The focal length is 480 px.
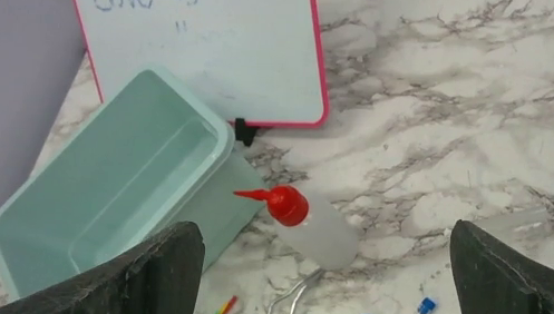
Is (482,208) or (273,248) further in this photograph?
(273,248)

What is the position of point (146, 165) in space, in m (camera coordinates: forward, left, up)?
(0.698, 0.177, -0.012)

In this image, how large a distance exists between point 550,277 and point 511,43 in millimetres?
549

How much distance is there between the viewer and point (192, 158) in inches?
28.14

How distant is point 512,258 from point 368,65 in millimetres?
574

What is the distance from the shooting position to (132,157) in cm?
68.1

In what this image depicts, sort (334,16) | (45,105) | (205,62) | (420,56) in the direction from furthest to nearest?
(45,105)
(334,16)
(205,62)
(420,56)

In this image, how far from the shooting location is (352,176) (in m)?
0.580

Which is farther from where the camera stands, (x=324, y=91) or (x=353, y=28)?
(x=353, y=28)

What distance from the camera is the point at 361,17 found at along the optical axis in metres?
0.699

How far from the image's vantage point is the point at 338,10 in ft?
2.387

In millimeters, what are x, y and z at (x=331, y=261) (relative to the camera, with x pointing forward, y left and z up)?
(508, -59, -110)

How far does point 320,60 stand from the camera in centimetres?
56.8

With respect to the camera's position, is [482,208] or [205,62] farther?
[205,62]

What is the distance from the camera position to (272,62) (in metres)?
0.606

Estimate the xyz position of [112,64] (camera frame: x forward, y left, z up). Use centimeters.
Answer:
(77.5, 24.6, 14.1)

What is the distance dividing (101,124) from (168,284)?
0.548 metres

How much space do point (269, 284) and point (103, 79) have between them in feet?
1.446

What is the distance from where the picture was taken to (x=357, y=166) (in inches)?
22.96

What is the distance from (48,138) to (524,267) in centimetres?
94.7

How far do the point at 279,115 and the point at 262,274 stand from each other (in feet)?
0.657

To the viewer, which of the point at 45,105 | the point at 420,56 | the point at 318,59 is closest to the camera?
the point at 318,59

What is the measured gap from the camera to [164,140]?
2.280 feet
